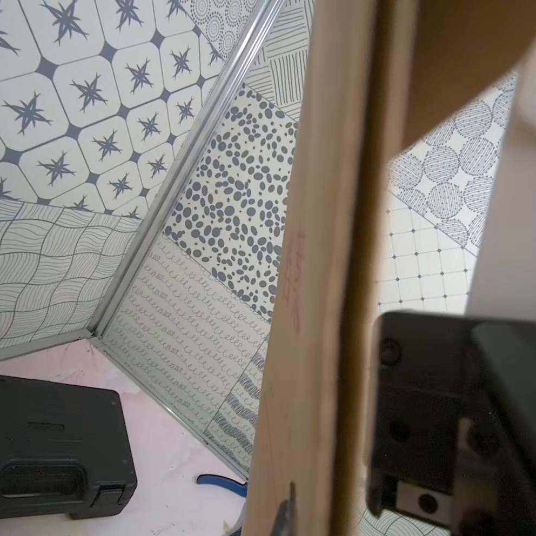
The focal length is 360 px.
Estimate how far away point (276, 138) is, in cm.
72.9
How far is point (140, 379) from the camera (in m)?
0.872
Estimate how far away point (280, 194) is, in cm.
74.1
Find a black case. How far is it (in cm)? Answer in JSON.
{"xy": [24, 447], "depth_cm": 45.4}
